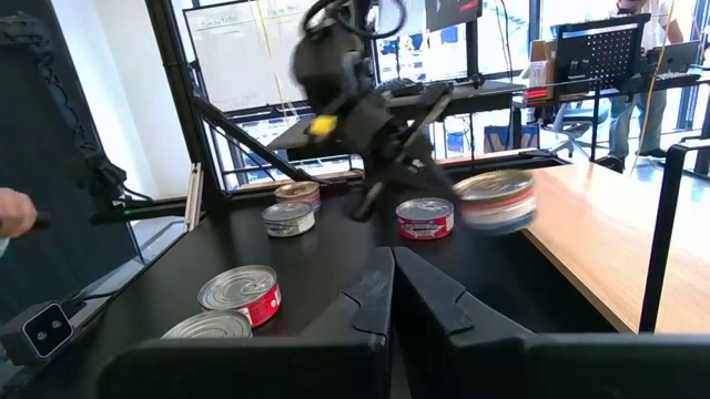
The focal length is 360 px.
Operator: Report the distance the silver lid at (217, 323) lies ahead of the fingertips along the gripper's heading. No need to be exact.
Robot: The gripper's remaining advance to be level with the silver lid at (217, 323) is 19 cm.
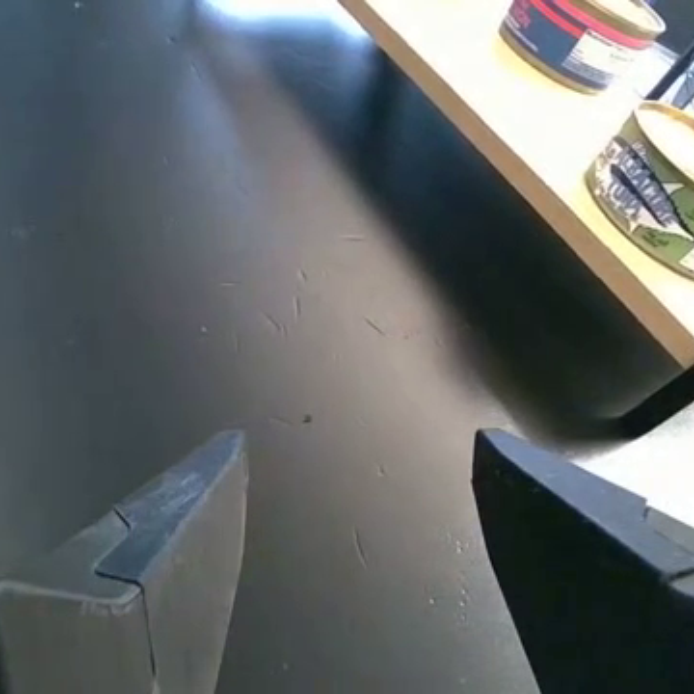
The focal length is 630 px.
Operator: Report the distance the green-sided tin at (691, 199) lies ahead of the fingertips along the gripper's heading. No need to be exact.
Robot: The gripper's remaining advance to be level with the green-sided tin at (691, 199) is 15 cm.
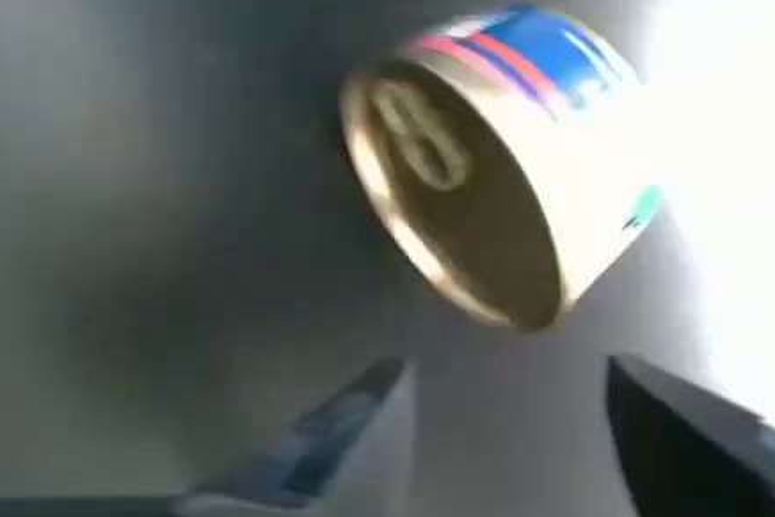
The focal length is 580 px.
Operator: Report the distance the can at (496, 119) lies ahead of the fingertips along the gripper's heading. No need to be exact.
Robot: The gripper's remaining advance to be level with the can at (496, 119) is 4 cm.
